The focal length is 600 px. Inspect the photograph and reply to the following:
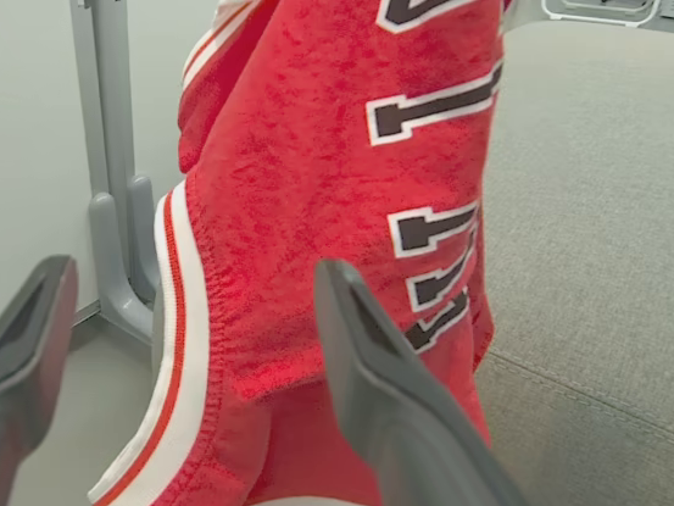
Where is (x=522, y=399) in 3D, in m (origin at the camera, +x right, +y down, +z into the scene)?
(0.103, 0.084, 0.383)

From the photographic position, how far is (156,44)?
2.274ft

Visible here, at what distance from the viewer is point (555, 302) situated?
0.41 meters

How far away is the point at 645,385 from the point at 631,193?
0.18 m

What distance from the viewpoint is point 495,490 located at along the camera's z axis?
7.6cm

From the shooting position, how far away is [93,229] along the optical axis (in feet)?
2.29

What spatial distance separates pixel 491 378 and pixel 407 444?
322 mm

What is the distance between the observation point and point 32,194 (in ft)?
1.97

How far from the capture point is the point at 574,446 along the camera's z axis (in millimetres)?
372

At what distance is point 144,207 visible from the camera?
75.3 cm

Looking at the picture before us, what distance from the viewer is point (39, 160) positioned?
1.955 ft

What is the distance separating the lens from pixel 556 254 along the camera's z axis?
0.44 metres

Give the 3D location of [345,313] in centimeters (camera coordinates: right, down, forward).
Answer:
(0.1, 1.0, 10.3)

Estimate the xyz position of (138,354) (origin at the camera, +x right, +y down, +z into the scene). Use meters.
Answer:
(-0.259, 0.136, 0.766)

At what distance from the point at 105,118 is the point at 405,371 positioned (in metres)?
0.67
